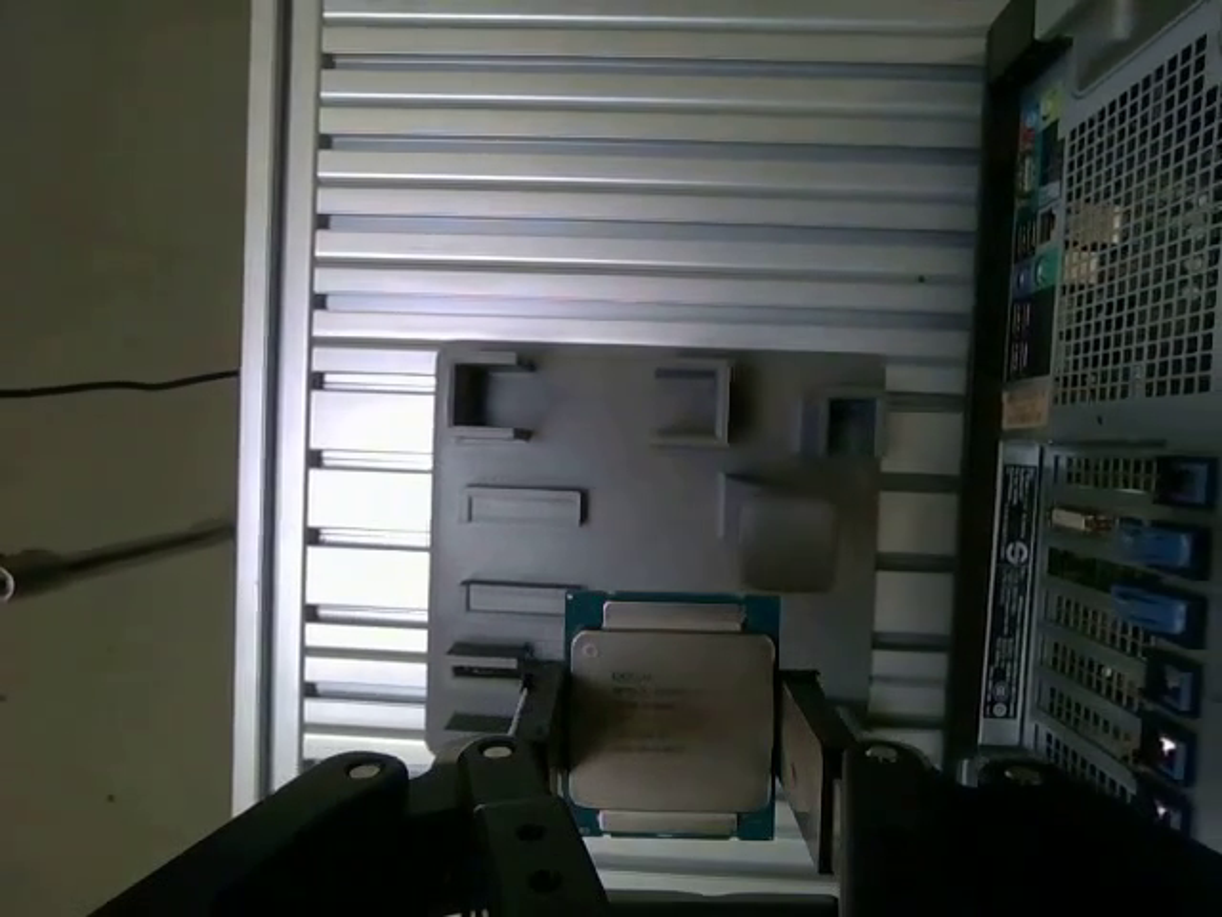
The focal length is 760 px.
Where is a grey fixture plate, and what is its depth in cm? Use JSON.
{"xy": [648, 428], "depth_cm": 36.7}
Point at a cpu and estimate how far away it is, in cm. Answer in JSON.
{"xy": [669, 713], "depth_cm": 15.7}
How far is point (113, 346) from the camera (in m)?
1.230
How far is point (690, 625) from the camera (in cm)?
16.1
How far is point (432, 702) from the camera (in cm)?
37.6
